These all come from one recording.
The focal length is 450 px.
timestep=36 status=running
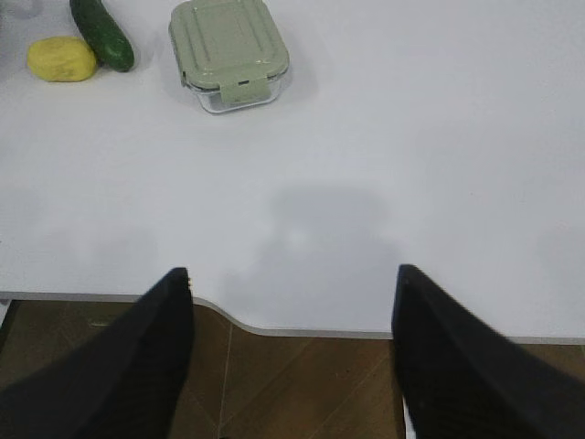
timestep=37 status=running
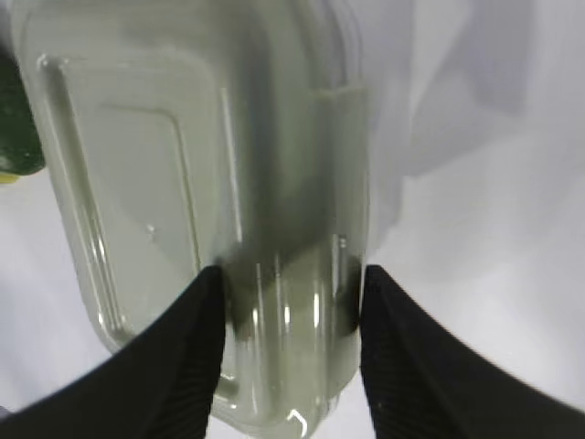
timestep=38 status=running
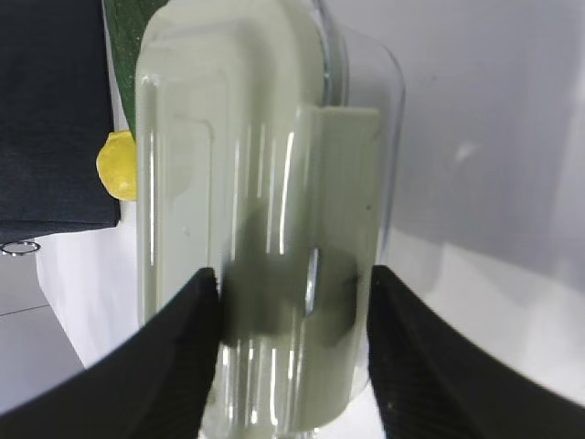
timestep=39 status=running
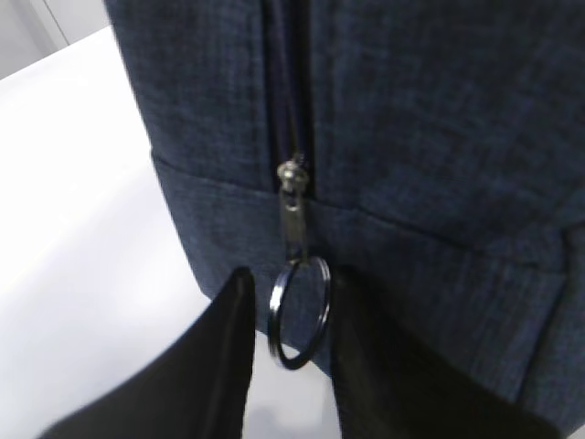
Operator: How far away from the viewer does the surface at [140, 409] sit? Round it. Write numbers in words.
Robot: six centimetres
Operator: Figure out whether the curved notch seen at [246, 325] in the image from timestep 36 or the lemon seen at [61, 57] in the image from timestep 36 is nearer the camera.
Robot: the curved notch
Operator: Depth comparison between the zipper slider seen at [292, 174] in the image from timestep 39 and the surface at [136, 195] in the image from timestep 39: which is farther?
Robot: the surface at [136, 195] in the image from timestep 39
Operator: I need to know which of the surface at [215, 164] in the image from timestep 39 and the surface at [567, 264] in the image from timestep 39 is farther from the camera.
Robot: the surface at [215, 164] in the image from timestep 39
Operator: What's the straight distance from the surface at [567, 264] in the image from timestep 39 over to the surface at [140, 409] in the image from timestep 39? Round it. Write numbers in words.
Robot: seven centimetres
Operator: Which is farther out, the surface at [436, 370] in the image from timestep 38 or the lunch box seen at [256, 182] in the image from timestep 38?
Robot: the lunch box seen at [256, 182] in the image from timestep 38
